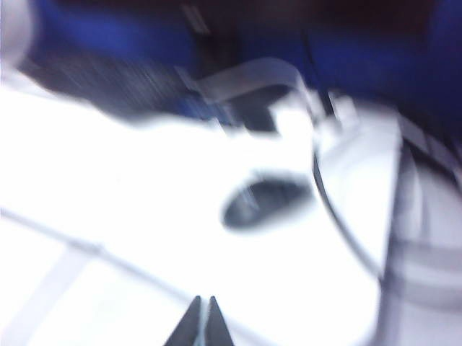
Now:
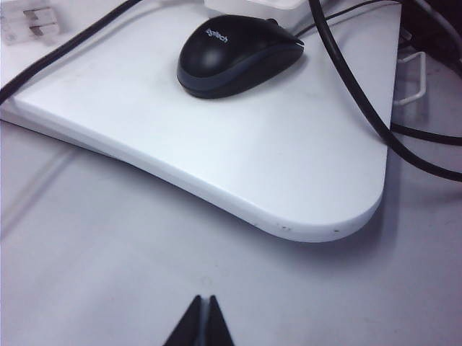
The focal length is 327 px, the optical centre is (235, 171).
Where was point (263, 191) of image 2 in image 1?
[280, 321]
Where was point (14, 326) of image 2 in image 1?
out of view
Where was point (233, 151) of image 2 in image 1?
[257, 283]
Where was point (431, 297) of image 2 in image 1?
out of view
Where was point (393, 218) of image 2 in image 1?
[395, 334]
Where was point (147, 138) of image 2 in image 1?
[193, 272]
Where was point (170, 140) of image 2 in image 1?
[210, 273]
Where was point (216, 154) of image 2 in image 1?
[244, 286]
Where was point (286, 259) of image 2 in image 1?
out of view
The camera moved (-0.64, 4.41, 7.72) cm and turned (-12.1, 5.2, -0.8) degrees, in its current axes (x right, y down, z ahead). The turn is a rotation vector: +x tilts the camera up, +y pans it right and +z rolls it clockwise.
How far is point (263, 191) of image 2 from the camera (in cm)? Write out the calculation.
Same point in image 1: (280, 321)
Lens distortion: small
With the camera's turn undone = (280, 321) rotated by (12.1, -5.2, 0.8) degrees = (246, 243)
Disparity in y = 243 - 191 = 52 px
Pixels from centre = 243 - 171 = 72 px
Depth = (focal length × move down - pixels from centre × move ahead) / disparity = (327 × 4.41 - 72 × 7.72) / 52 = (1442.07 - 555.84) / 52 = 886.23 / 52 = 17.0 cm
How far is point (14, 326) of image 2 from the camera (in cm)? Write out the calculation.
Same point in image 1: out of view, so can't triangulate
Estimated depth ≈ 17.0 cm
